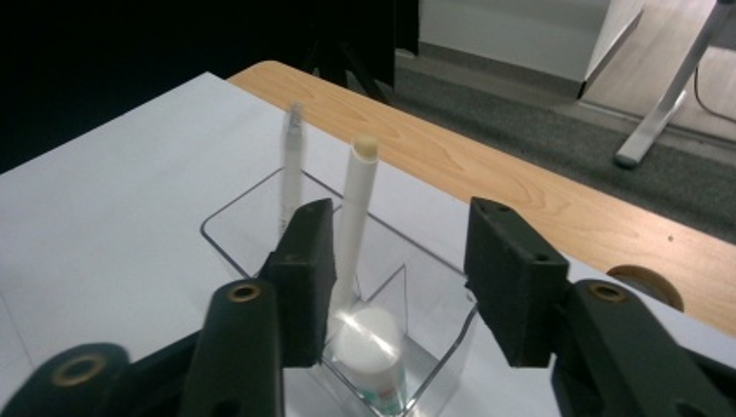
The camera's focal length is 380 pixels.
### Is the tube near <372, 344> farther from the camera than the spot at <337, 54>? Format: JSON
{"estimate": false}

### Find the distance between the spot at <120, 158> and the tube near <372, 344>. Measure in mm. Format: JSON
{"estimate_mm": 385}

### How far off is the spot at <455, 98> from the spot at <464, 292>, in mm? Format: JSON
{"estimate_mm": 1492}

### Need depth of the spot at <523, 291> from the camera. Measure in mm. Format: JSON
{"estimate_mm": 75}

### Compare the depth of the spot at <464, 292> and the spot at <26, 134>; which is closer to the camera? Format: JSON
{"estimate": "spot at <464, 292>"}

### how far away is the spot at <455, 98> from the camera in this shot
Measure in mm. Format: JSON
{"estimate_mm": 1535}

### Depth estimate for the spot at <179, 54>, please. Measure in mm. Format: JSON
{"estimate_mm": 960}

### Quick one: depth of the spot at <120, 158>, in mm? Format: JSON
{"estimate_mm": 401}

